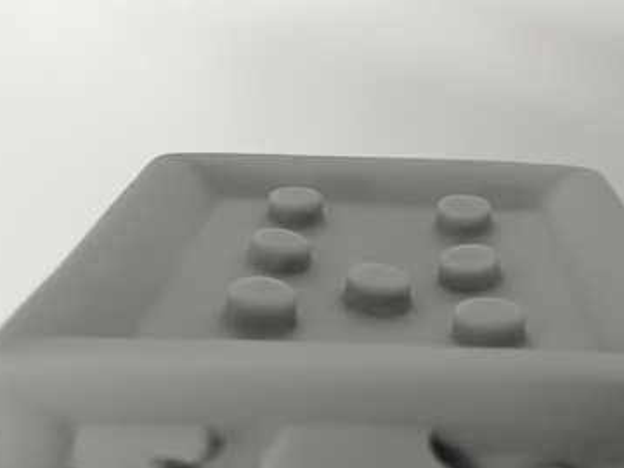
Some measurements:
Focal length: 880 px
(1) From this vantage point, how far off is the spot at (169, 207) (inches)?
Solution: 3.8 in or so.
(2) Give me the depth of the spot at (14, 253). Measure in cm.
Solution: 28.2 cm.
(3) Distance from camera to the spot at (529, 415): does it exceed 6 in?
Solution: No
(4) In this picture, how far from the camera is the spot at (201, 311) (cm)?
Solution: I'd estimate 8.0 cm.
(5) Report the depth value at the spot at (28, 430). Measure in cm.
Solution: Approximately 7.3 cm.
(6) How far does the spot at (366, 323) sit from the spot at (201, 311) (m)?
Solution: I get 0.015 m.
